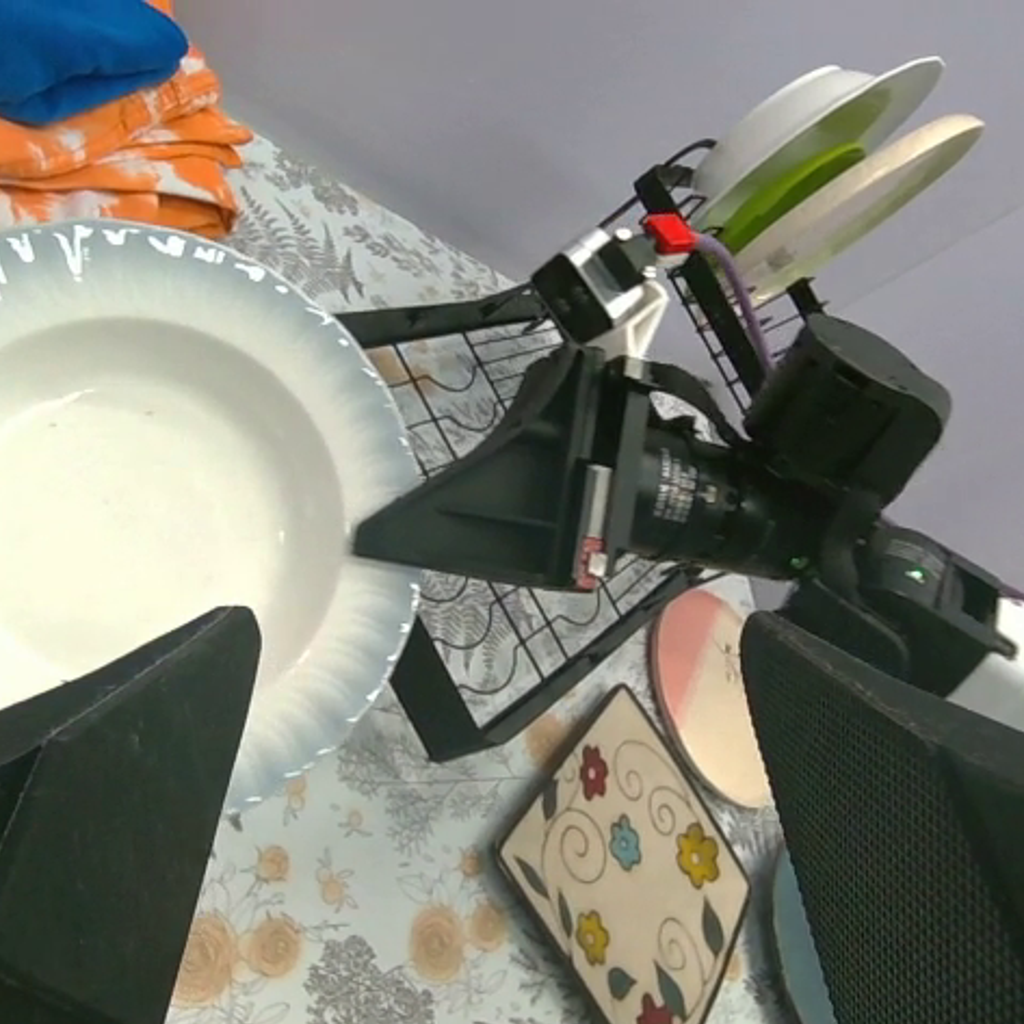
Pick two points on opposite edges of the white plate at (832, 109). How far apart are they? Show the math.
Real size ≈ 16.7 cm
Opposite edges: (693, 183), (943, 63)
Size in the image = sqrt((943 - 693)^2 + (183 - 63)^2) = 277 px
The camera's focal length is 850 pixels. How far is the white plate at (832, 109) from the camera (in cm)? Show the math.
Depth = focal length * real size / size in the image = 850 * 16.7 / 277 = 51.2 cm
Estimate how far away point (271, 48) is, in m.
0.63
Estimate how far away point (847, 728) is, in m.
0.10
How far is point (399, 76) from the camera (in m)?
0.67
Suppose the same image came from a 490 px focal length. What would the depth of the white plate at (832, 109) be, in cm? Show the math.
Depth = focal length * real size / size in the image = 490 * 16.7 / 277 = 29.5 cm
